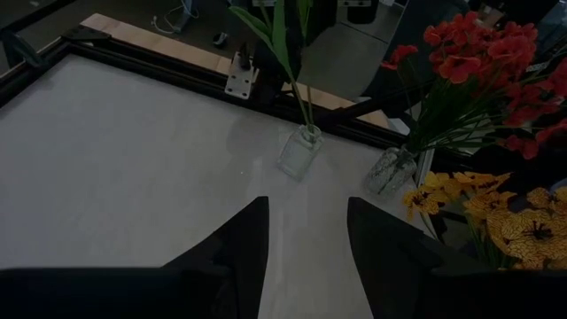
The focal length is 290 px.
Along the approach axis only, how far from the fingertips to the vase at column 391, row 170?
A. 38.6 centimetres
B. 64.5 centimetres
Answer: A
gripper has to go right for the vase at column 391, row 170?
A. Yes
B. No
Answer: A
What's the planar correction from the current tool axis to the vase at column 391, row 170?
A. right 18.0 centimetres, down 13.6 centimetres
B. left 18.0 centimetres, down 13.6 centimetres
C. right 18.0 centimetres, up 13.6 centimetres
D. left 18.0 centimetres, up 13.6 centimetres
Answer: A
